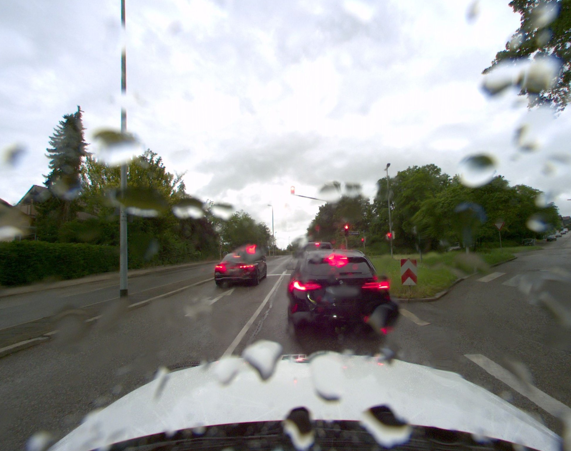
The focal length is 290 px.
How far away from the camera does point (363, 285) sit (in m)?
4.81

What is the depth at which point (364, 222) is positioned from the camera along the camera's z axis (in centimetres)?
5829

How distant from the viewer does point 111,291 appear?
40.2 ft

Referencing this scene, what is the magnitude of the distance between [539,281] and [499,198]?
30.4 ft

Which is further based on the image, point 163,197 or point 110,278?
point 163,197

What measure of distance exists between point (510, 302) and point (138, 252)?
26.8 metres

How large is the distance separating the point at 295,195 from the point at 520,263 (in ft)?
48.5

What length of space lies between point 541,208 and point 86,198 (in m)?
71.4

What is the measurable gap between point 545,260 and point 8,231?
3792 centimetres

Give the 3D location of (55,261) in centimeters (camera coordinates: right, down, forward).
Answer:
(-1342, 212, 1753)

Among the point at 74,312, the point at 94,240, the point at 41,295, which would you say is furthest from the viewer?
the point at 94,240

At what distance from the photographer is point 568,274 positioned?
432 inches

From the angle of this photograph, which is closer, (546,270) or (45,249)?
(546,270)

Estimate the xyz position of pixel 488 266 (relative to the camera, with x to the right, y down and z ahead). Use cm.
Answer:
(1110, 219, 1483)

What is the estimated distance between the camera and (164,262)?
102 feet

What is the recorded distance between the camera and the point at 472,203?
17271mm

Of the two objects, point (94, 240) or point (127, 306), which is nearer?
point (127, 306)

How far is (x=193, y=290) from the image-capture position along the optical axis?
11247 millimetres

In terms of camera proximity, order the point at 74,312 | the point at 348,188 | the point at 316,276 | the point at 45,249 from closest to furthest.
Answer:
the point at 316,276 < the point at 74,312 < the point at 45,249 < the point at 348,188

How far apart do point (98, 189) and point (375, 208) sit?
42607 mm

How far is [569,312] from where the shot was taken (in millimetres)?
5429

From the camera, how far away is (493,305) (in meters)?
6.43

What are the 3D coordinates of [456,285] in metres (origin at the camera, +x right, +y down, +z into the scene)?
(6.14, 2.12, 9.73)
